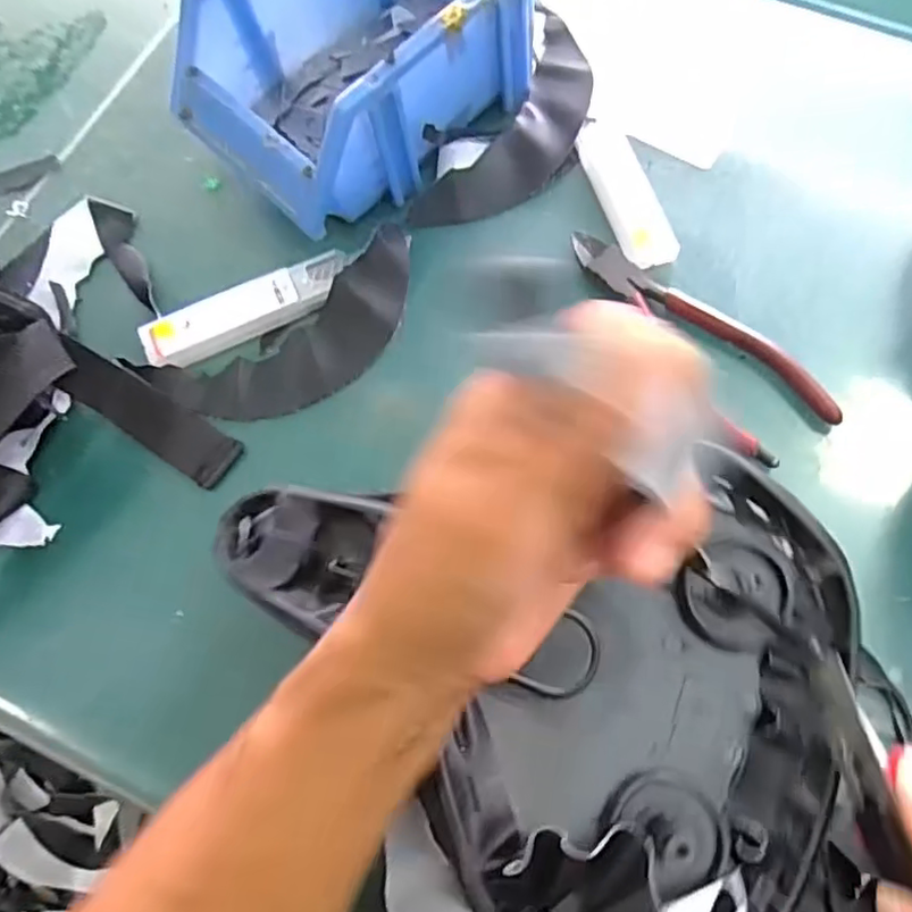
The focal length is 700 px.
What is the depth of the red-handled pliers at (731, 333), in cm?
35.0
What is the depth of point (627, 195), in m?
0.365
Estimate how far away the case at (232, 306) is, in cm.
35.7
